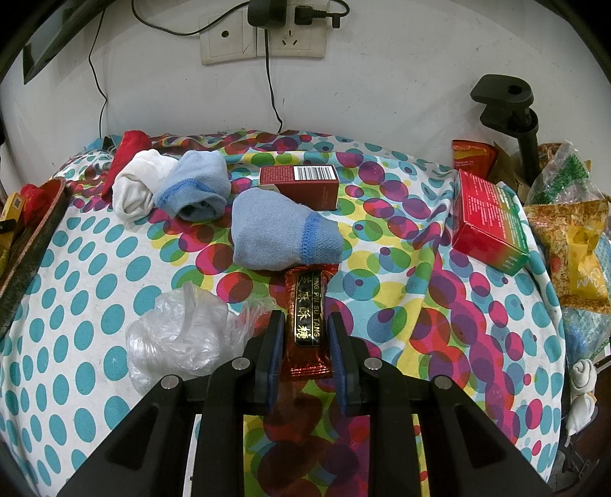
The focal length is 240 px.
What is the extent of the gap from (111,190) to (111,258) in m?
0.11

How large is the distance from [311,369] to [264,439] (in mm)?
44

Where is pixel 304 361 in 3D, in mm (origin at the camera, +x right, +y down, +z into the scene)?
(0, 49, 107)

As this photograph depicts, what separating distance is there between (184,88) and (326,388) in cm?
40.2

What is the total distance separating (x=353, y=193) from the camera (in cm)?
20.9

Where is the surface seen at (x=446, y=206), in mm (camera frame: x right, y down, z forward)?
(126, -47, 178)

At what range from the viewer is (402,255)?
0.536 ft

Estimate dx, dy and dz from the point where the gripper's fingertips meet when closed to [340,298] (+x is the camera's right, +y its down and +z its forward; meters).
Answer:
(0.020, -0.013, 0.012)

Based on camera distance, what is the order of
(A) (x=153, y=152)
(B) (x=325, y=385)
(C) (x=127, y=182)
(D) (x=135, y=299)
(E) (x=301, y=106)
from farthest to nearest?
1. (E) (x=301, y=106)
2. (A) (x=153, y=152)
3. (C) (x=127, y=182)
4. (D) (x=135, y=299)
5. (B) (x=325, y=385)

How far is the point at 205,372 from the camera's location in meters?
0.09

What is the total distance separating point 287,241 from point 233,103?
0.28 meters

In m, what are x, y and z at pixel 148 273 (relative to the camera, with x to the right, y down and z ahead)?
(-0.117, 0.010, 0.147)

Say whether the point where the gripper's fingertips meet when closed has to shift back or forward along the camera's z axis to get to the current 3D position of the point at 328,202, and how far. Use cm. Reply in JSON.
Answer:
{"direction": "forward", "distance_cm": 5.6}

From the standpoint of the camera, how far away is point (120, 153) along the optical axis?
19.0cm

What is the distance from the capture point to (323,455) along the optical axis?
0.08 metres

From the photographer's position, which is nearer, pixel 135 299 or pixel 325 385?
pixel 325 385

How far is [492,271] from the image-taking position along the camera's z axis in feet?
0.51

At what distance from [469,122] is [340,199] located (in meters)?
0.23

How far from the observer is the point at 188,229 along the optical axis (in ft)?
0.58

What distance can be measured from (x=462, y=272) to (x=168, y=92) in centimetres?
44.7

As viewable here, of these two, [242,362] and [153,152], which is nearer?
[242,362]

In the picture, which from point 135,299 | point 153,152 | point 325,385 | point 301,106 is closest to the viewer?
point 325,385

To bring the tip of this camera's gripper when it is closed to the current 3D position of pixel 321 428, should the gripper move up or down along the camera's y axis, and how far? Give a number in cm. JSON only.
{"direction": "down", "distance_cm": 4.5}

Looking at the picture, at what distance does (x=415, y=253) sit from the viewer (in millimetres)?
159

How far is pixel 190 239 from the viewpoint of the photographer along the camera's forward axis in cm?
16.8

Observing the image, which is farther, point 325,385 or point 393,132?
point 393,132

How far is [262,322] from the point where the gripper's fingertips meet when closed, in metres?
0.03
